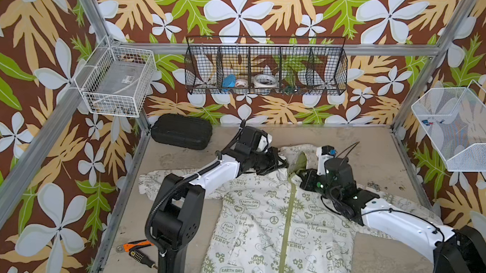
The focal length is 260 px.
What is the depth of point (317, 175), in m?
0.779
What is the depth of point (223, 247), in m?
0.872
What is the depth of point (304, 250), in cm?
86.3
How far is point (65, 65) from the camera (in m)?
0.749
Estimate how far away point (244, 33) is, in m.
0.924
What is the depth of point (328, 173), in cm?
67.8
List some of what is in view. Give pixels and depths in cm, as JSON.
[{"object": "blue object in basket", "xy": [229, 81], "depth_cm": 94.6}, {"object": "black wire basket", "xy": [318, 65], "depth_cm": 99.4}, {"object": "white wire basket", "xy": [118, 80], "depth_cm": 88.0}, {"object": "white mesh basket", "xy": [470, 132], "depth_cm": 82.8}, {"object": "black zippered case", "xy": [193, 133], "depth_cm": 113.5}, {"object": "white tape roll", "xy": [260, 80], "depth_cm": 100.1}]
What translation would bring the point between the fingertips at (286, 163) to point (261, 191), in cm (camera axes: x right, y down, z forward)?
-9.0, 10.9, 6.7
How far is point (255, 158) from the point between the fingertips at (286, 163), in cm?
16.1
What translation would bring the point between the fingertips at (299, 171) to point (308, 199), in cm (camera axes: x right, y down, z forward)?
5.4, 11.2, 10.9
